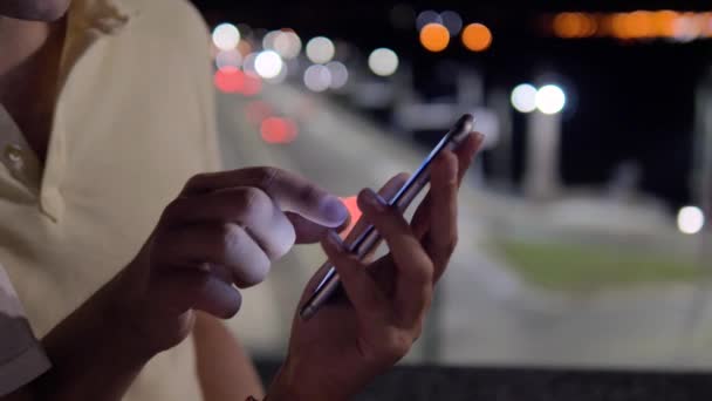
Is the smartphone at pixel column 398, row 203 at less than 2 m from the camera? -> yes
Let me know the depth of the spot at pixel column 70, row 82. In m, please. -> 0.814 m
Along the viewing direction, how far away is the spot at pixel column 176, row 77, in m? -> 0.863 m
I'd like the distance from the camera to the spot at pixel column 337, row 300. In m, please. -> 0.763 m
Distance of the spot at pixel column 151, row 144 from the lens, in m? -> 0.843 m
